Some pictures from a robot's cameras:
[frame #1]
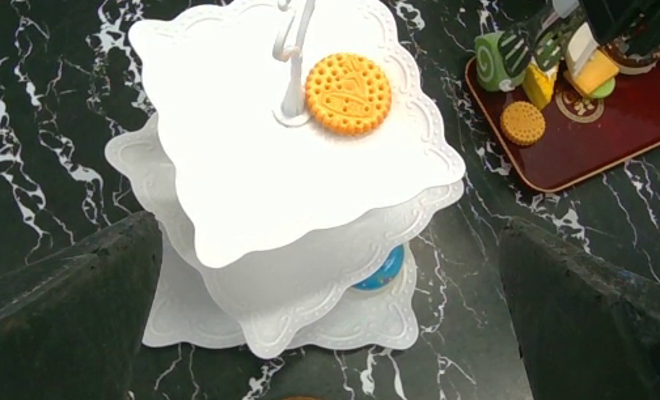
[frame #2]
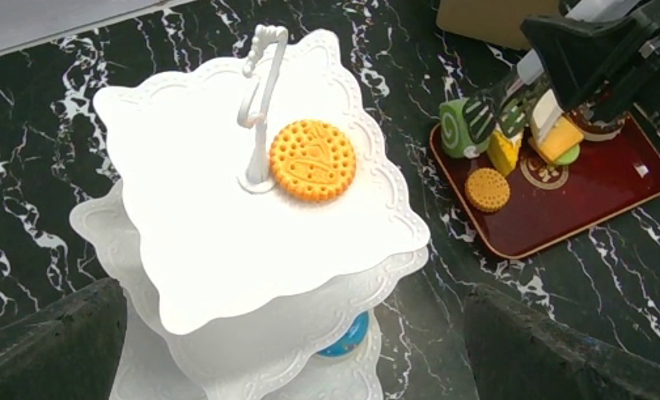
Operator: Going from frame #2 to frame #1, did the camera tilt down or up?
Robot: down
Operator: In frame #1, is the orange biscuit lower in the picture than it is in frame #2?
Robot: no
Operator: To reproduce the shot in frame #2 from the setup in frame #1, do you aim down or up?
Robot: up
